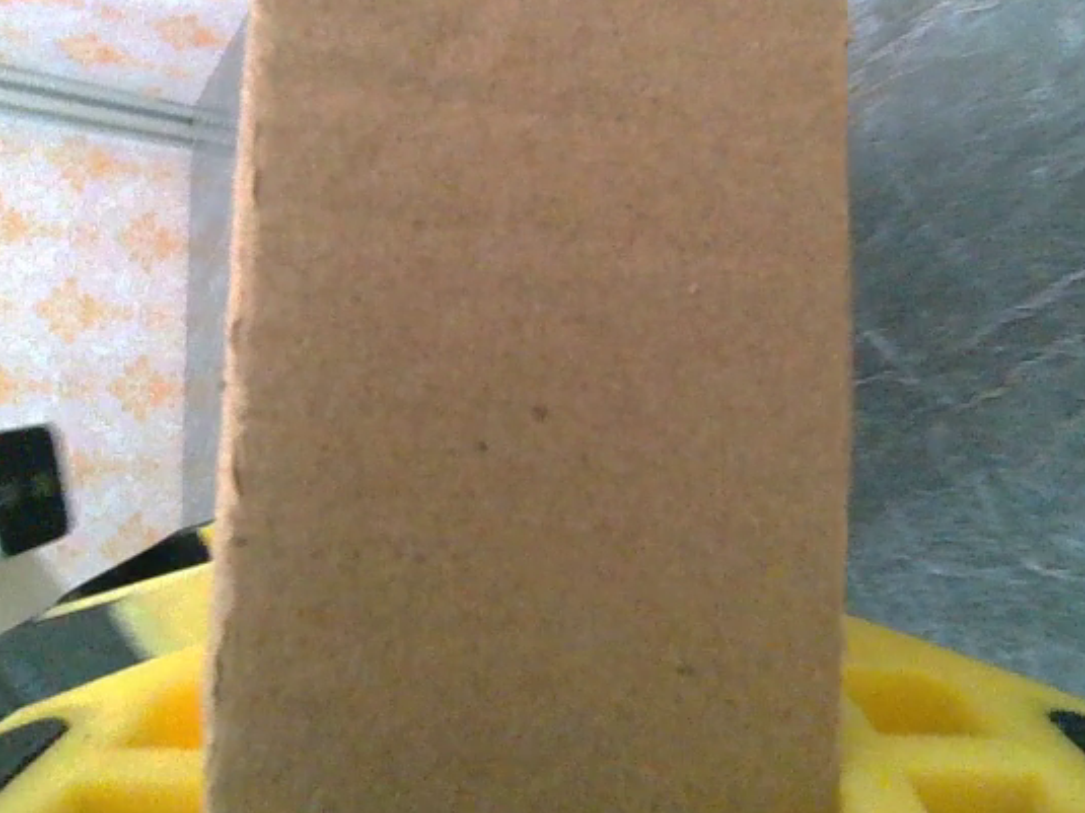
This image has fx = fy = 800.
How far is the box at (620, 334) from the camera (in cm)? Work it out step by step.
Actual size ≈ 4.2 cm
Edges: (230, 334), (848, 334)
Size in pixels = 848 − 230 = 618 px
Depth = focal length × actual size ÷ size in pixels = 800 × 4.2 ÷ 618 = 5.4 cm
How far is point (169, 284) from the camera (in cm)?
75.9
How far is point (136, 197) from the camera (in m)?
0.759
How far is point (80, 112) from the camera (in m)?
0.725
